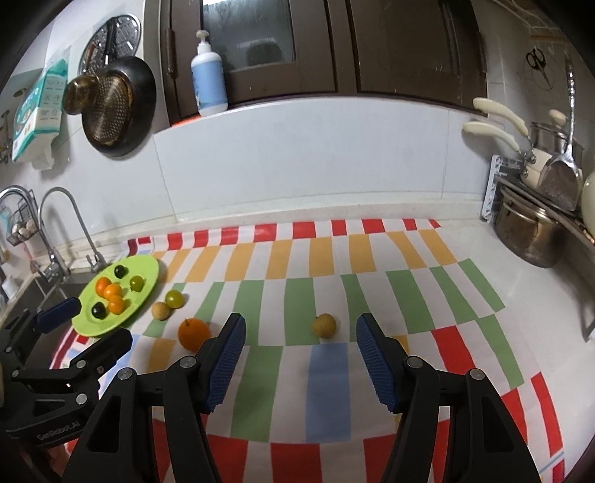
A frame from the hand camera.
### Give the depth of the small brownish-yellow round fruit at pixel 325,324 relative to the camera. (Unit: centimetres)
23

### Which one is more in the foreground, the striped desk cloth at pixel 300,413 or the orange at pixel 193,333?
striped desk cloth

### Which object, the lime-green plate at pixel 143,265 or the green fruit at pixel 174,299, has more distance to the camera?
lime-green plate

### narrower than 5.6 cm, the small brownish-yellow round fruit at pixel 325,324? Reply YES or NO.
YES

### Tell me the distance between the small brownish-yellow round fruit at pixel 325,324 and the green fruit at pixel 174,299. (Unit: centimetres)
21

